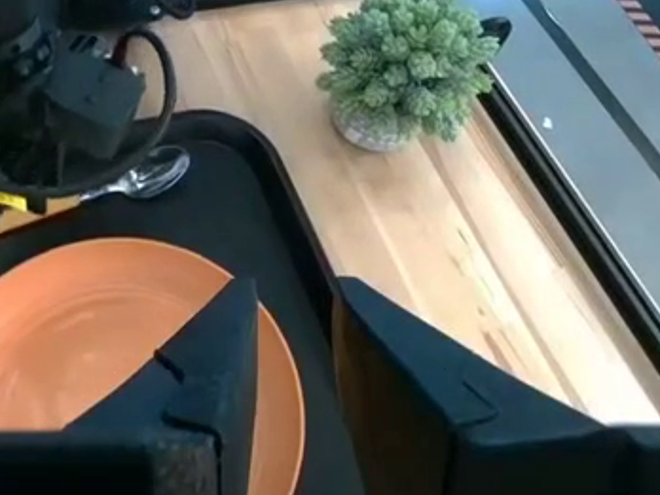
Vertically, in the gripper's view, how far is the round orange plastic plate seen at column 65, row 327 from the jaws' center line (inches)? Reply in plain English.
The up/down offset of the round orange plastic plate from the tool axis, in the tool frame, is 7.5 inches down.

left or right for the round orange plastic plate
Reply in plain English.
Relative to my fingers, the round orange plastic plate is on my left.

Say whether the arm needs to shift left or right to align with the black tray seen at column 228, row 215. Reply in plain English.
To line up with the black tray, the gripper must shift left.

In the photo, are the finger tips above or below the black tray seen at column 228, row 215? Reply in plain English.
In the photo, the finger tips are below the black tray seen at column 228, row 215.

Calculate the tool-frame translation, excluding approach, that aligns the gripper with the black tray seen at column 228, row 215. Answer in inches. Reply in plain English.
To line the gripper up with the black tray seen at column 228, row 215 in its own frame, it should move 1.0 inches left and 5.7 inches down.

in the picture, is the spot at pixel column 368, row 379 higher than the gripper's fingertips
No.

